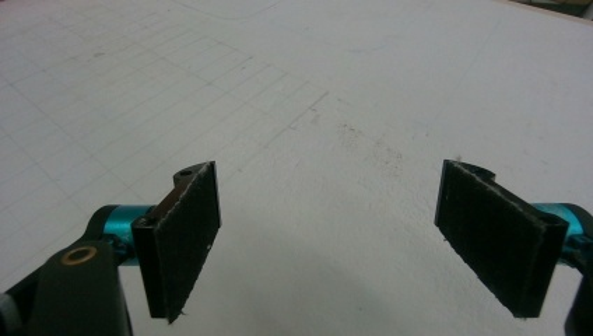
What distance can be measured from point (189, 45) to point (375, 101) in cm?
17.1

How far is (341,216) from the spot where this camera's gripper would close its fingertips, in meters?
0.05

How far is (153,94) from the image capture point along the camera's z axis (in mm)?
223

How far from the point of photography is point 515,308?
0.07 m

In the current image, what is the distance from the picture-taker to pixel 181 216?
7.5cm

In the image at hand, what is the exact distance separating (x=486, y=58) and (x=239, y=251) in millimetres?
265

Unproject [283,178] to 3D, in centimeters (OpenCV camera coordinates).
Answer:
(-0.7, 0.6, 17.5)

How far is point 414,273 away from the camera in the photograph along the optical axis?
0.14m

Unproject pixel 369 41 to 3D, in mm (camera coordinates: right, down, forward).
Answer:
(68, -117, 280)

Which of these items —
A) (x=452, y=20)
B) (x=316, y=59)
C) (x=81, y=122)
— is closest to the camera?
(x=81, y=122)

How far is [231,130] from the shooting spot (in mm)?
200

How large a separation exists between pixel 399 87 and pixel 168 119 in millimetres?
171

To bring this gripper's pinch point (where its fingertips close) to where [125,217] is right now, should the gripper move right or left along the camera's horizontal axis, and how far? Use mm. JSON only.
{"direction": "left", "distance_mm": 51}

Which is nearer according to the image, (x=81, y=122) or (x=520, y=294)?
(x=520, y=294)

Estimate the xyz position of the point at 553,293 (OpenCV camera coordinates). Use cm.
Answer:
(11.6, 5.7, 13.7)

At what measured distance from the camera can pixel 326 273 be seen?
0.14 meters

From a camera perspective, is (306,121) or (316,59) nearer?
(306,121)

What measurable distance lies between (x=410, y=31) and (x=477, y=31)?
67mm

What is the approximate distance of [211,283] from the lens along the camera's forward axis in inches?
5.37

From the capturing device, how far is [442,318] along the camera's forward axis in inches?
5.08

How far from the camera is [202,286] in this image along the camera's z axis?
0.446 feet

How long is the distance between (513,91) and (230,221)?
9.21 inches

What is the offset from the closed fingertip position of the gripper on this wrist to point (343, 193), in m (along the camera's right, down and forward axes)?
(0.017, 0.008, 0.057)

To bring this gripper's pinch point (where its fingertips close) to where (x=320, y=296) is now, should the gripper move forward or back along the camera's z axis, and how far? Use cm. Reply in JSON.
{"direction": "forward", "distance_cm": 2.2}

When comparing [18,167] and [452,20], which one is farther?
[452,20]

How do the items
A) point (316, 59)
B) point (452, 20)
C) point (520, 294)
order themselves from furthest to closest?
point (452, 20) > point (316, 59) > point (520, 294)

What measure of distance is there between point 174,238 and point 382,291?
0.331ft
